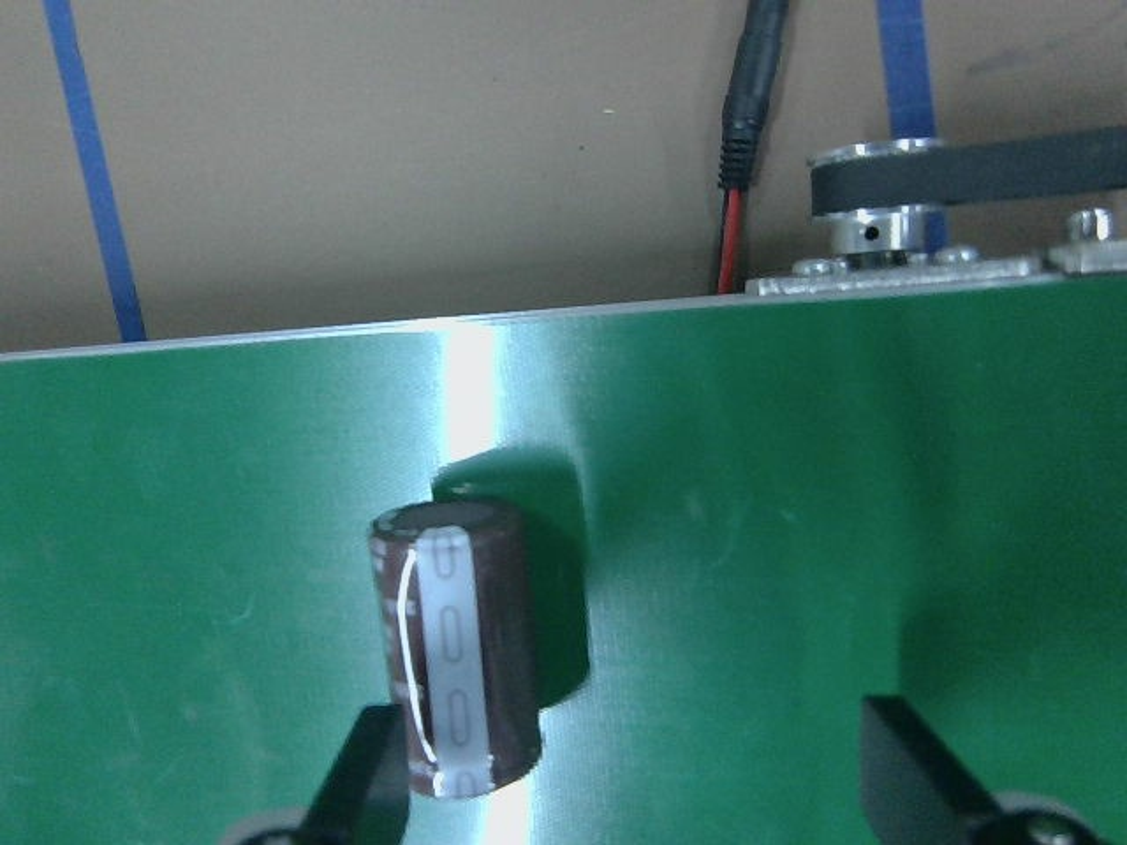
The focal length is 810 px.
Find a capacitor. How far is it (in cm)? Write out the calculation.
Pixel: (451, 580)
Endpoints: (441, 502), (478, 794)
Span in the image = sqrt((478 - 441)**2 + (794 - 502)**2) = 294 px
Actual span ~ 5.7 cm
Depth = focal length * actual span / span in the image = 810 * 5.7 / 294 = 15.7 cm
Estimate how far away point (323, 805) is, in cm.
11.0
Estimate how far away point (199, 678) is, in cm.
20.4
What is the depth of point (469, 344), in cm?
16.8
